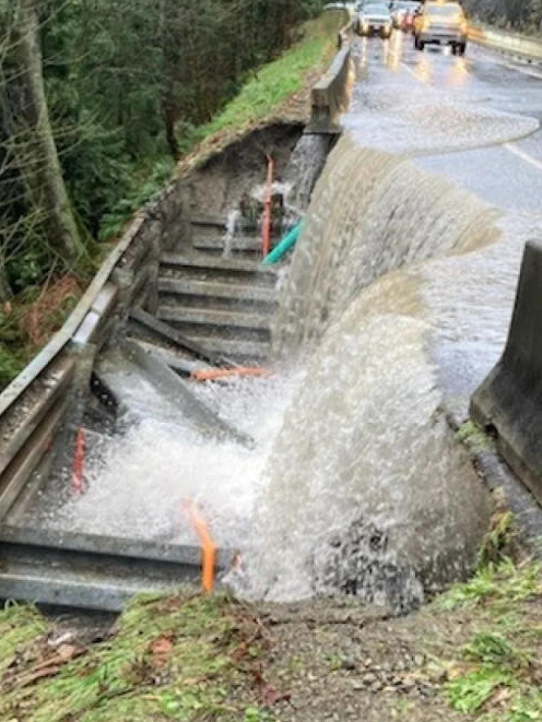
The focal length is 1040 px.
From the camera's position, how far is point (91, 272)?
1834 cm

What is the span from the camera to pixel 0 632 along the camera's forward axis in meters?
4.47

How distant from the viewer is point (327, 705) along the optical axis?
3033 millimetres

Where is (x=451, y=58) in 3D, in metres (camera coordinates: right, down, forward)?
(5.84, -9.70, 34.22)

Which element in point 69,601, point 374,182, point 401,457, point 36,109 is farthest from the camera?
point 36,109

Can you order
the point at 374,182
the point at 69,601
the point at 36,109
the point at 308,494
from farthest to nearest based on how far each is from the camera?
the point at 36,109
the point at 374,182
the point at 69,601
the point at 308,494

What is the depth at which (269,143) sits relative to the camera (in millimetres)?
18686

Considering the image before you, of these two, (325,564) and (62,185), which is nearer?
(325,564)

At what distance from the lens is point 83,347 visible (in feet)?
39.5

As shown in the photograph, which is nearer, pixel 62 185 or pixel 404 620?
pixel 404 620

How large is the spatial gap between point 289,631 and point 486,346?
8.62 ft

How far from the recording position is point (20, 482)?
9557 mm

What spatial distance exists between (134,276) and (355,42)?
25510mm

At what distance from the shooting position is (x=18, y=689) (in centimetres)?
379

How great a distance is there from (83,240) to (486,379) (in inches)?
612

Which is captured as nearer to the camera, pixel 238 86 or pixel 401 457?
pixel 401 457

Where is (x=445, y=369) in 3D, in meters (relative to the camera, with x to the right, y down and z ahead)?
(0.91, 0.05, 5.41)

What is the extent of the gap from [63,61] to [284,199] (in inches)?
267

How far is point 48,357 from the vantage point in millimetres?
11432

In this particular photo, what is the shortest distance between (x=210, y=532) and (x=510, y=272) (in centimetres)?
348

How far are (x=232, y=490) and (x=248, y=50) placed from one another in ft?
96.2

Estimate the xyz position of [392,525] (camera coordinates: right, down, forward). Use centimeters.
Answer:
(56, 76, 475)

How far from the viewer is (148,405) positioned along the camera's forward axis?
11912 mm
